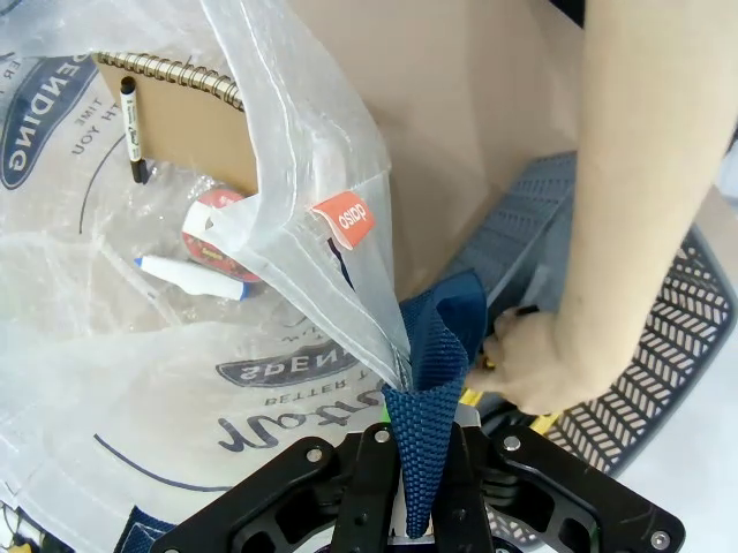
the surface at (130,210) camera range (cm):
30.4
distance from camera to the surface at (446,484) (cm):
8.4
closer one (the surface at (370,45), the surface at (445,510)):
surface at (445,510)
Euclidean the surface at (370,45)–the surface at (319,490) (cm):
34.5
the surface at (140,241) distance to camera (cm):
31.0
nearer item, the surface at (319,490) vs the surface at (484,110):
surface at (319,490)
